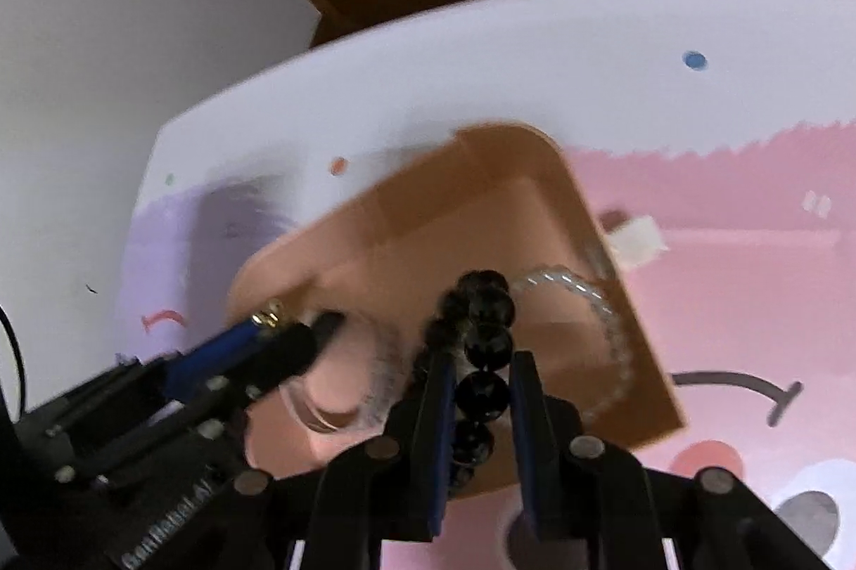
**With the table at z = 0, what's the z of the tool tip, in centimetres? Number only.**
5.4

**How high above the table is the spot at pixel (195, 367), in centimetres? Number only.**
8.4

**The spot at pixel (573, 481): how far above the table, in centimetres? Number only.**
9.7

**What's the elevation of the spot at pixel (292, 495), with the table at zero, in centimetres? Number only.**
11.9

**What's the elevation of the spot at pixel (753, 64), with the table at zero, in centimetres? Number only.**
0.0

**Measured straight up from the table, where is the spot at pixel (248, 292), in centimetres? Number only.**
3.8

